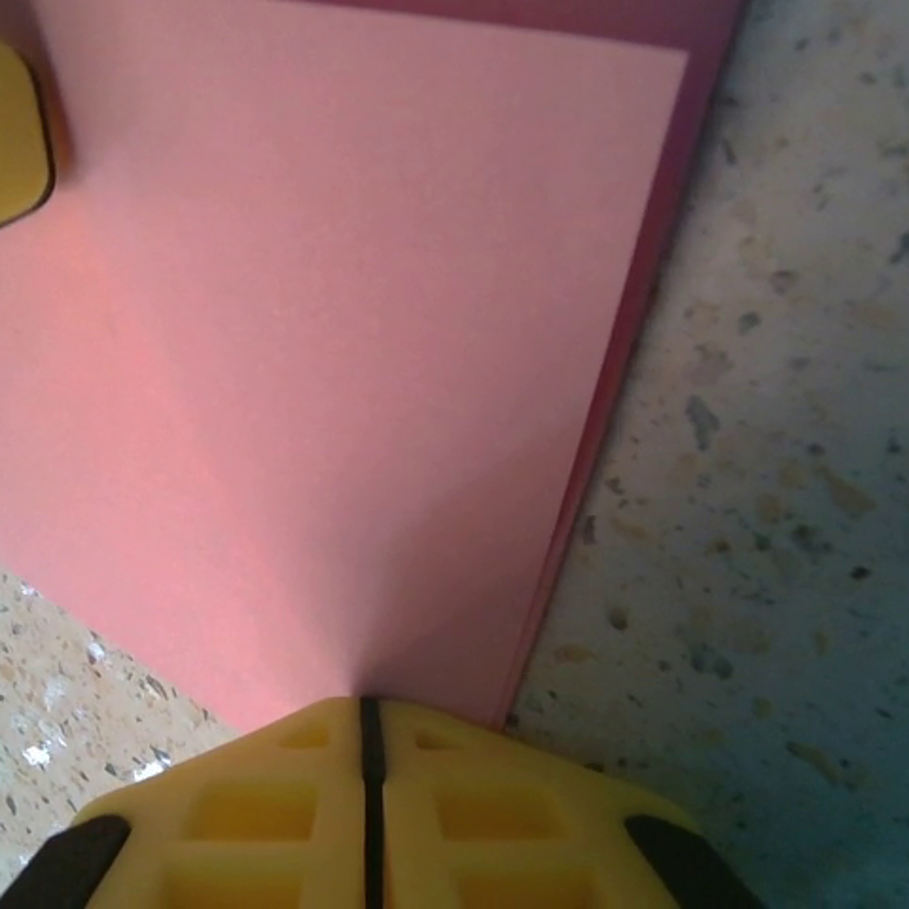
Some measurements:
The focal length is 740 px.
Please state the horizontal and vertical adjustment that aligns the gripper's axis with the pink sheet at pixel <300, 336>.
left by 8 millimetres, up by 49 millimetres
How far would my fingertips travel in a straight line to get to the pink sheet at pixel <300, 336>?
51 millimetres
